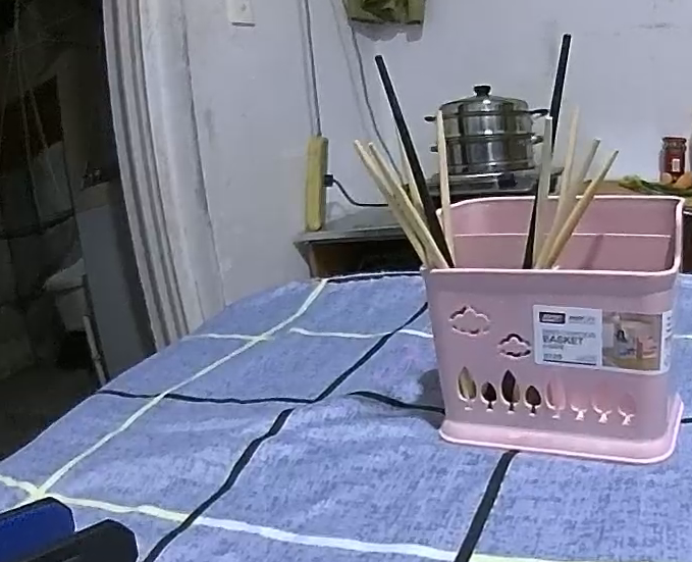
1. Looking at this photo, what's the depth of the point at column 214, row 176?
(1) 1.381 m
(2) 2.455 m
(1) 1.381 m
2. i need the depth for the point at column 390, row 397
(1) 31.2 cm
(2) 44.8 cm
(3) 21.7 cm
(2) 44.8 cm
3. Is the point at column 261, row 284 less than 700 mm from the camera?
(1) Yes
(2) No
(2) No
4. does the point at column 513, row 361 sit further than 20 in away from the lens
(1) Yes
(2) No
(2) No
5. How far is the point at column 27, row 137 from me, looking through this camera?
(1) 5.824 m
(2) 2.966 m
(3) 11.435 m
(2) 2.966 m
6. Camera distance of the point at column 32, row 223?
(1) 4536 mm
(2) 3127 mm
(2) 3127 mm
